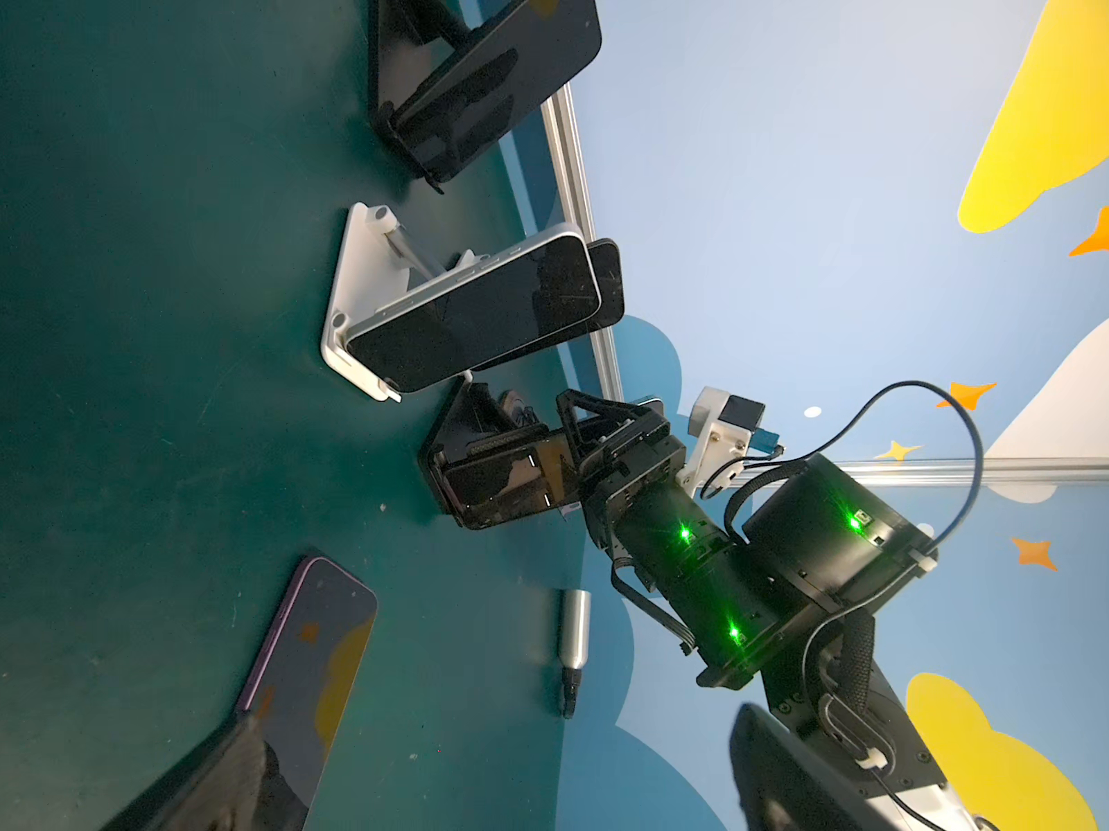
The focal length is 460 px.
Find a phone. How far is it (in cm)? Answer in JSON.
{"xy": [500, 304], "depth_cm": 26.4}
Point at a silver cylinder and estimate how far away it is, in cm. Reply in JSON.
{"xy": [574, 638], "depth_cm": 74.3}
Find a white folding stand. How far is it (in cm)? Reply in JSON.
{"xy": [380, 257], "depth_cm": 30.9}
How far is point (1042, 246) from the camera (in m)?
0.554
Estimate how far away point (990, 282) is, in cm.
59.8
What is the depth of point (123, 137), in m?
0.180
